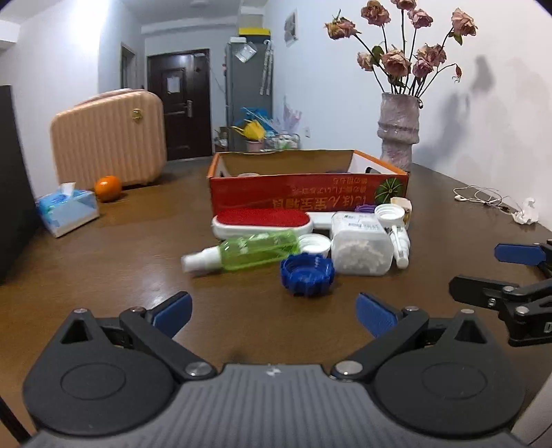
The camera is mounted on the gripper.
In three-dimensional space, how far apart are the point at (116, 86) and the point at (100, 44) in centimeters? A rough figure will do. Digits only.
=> 78
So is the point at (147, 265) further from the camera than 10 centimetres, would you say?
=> yes
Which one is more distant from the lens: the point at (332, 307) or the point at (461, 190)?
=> point at (461, 190)
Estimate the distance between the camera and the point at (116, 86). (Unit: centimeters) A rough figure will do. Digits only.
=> 249
